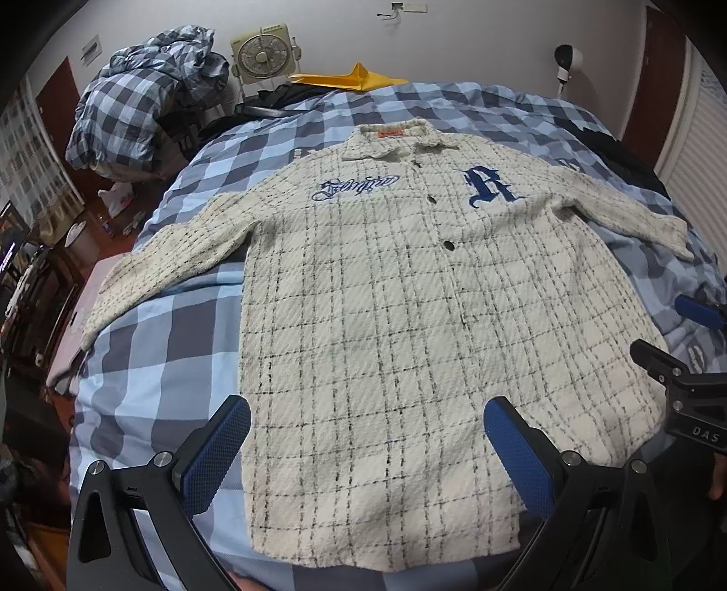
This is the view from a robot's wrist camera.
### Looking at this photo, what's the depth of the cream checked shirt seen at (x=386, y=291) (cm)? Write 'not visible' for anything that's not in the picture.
In camera coordinates, the cream checked shirt seen at (x=386, y=291) has a depth of 29.0 centimeters.

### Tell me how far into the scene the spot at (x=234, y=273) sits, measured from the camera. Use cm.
From where the picture was taken, the spot at (x=234, y=273) is about 32.1 centimeters away.

